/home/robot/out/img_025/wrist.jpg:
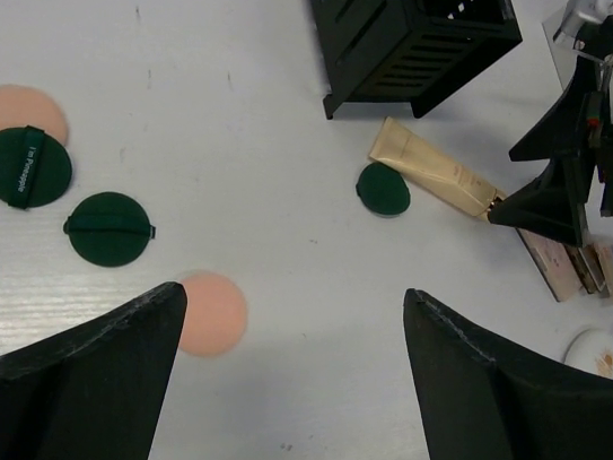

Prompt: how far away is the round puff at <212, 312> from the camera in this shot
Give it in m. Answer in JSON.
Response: {"result_m": 0.324}

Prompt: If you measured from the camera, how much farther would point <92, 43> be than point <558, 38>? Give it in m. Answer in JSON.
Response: {"result_m": 0.063}

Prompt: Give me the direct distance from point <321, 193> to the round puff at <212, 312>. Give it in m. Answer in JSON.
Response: {"result_m": 0.137}

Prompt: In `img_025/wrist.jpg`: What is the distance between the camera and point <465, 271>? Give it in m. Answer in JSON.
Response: {"result_m": 0.426}

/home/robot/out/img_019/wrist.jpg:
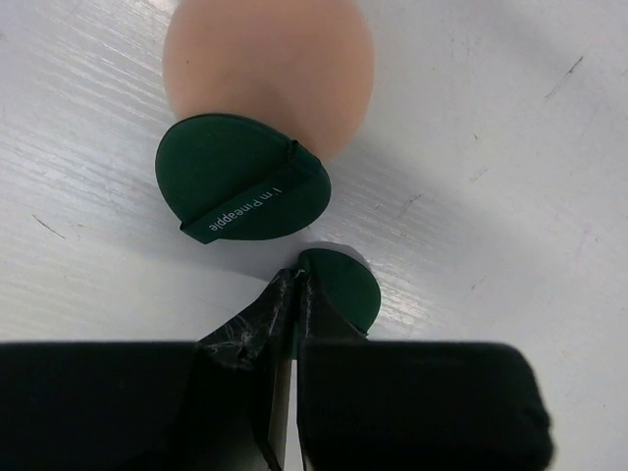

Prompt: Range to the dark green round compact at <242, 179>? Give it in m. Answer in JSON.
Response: {"result_m": 0.108}

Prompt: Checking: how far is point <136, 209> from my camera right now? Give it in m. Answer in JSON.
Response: {"result_m": 0.127}

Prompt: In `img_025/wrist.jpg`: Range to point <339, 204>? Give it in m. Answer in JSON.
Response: {"result_m": 0.390}

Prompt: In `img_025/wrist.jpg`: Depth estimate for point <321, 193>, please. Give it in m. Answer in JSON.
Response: {"result_m": 0.386}

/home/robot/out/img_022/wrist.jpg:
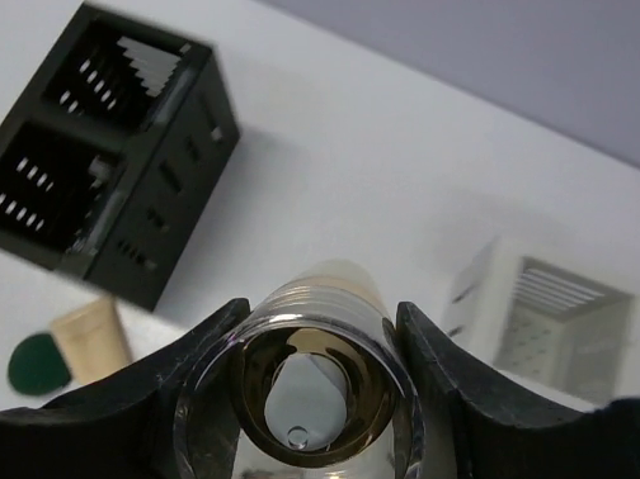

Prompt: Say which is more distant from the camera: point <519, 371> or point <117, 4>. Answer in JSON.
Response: {"result": "point <117, 4>"}

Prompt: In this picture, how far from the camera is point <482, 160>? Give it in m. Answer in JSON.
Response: {"result_m": 0.473}

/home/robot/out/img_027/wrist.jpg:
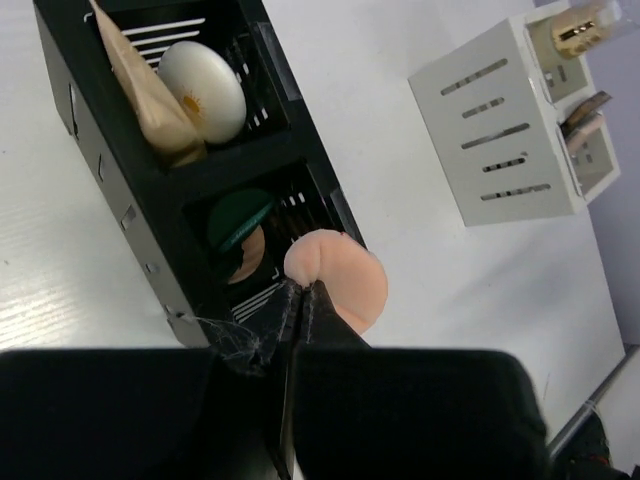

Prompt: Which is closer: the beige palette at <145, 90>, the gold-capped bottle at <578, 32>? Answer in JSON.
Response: {"result": "beige palette"}

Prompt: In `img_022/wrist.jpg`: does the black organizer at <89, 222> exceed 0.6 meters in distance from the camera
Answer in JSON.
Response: {"result": false}

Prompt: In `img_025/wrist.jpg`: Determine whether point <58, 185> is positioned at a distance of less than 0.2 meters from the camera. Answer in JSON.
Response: {"result": false}

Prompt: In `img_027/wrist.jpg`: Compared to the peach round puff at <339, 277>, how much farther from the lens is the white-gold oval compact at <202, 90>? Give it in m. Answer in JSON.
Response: {"result_m": 0.077}

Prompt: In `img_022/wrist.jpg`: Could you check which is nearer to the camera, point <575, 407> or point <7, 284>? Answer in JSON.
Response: {"result": "point <575, 407>"}

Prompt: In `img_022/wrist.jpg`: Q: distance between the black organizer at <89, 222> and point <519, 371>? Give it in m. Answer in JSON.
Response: {"result_m": 0.336}

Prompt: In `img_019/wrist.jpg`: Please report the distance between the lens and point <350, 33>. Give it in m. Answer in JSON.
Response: {"result_m": 0.108}

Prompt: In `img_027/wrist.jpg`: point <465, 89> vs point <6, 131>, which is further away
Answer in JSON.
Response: {"result": "point <465, 89>"}

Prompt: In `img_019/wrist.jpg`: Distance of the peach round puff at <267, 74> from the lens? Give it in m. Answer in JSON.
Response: {"result_m": 0.106}

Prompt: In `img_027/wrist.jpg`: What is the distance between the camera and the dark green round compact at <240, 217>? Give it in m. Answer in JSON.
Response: {"result_m": 0.251}

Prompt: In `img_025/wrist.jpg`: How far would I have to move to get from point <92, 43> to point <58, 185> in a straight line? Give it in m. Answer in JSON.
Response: {"result_m": 0.118}

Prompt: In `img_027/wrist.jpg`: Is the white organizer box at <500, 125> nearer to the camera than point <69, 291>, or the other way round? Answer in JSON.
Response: {"result": "point <69, 291>"}

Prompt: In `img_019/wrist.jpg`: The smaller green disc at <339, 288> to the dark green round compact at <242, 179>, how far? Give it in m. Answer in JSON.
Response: {"result_m": 0.065}

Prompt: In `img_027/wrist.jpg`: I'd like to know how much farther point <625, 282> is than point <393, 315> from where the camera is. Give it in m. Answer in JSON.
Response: {"result_m": 0.244}

